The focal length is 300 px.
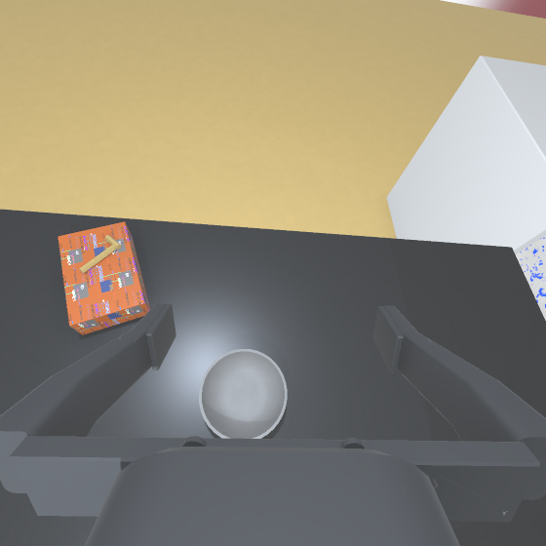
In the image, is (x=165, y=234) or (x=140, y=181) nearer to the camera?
(x=165, y=234)

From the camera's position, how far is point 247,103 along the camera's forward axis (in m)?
2.156

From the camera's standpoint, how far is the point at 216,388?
0.354m

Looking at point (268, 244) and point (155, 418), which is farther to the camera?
point (268, 244)

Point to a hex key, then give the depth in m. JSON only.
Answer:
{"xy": [101, 254], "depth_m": 0.376}

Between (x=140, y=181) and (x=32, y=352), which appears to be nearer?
(x=32, y=352)

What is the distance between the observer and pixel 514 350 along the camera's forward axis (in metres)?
0.437

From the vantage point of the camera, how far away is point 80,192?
63.24 inches

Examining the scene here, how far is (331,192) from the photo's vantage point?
6.059 feet

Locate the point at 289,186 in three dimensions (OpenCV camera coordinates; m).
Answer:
(0.097, -0.520, 1.824)

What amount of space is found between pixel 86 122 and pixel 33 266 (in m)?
1.911

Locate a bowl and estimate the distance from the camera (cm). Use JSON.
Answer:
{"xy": [243, 395], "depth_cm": 35.7}

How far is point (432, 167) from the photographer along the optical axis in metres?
1.443

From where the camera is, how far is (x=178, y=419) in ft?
1.116

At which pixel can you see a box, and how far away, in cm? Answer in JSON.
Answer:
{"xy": [103, 282], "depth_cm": 36.7}

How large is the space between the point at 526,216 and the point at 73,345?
1223 mm

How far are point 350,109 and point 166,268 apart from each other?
7.699ft

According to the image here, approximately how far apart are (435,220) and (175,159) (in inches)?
57.47

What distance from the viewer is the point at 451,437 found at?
1.211 feet

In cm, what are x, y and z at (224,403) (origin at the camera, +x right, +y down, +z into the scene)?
(-5.6, 15.1, 35.1)
